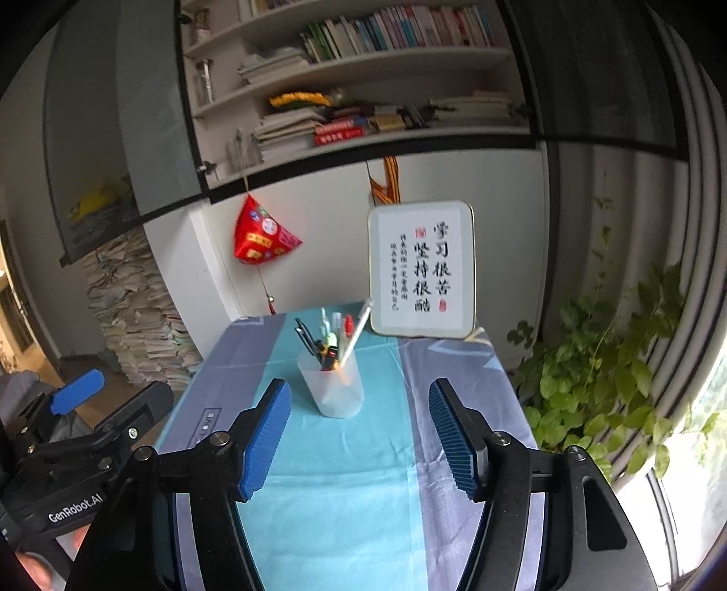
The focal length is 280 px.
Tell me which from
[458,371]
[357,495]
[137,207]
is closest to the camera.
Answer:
[357,495]

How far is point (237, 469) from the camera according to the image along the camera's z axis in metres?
0.06

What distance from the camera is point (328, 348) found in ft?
1.15

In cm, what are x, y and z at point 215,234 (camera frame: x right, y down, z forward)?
(-46.7, -24.3, 79.2)

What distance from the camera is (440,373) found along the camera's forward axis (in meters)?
0.41

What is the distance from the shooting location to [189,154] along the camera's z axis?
65.7cm

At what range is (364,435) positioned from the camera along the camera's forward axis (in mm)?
346

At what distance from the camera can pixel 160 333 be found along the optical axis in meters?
1.09

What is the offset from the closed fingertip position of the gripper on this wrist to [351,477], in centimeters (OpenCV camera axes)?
(-1.3, 16.2, 16.4)

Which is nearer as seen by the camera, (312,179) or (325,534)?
(325,534)

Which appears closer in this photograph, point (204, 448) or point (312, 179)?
point (204, 448)

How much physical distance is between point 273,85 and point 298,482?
3.141 feet

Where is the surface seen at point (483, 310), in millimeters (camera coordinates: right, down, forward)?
(414, 1, 886)

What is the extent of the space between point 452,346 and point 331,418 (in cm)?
23.4

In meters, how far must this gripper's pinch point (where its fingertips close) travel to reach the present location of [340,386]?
0.23

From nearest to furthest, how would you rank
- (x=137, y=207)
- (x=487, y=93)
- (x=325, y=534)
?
(x=325, y=534), (x=137, y=207), (x=487, y=93)

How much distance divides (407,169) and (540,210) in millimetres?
431

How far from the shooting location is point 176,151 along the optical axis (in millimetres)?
606

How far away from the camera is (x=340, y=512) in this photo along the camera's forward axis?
9.97 inches

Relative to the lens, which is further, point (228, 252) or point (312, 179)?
point (228, 252)

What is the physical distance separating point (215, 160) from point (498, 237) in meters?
0.94

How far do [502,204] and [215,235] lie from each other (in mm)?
886

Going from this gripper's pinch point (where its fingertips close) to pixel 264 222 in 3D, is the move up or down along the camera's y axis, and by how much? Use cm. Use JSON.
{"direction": "up", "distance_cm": 26.8}

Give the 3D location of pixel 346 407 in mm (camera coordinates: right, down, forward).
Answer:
(-21, 132, 366)

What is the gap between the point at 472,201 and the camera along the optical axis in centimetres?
70.4

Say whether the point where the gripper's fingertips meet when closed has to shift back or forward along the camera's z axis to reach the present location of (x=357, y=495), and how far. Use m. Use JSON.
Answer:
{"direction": "forward", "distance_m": 0.141}

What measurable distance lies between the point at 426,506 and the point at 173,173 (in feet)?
3.04
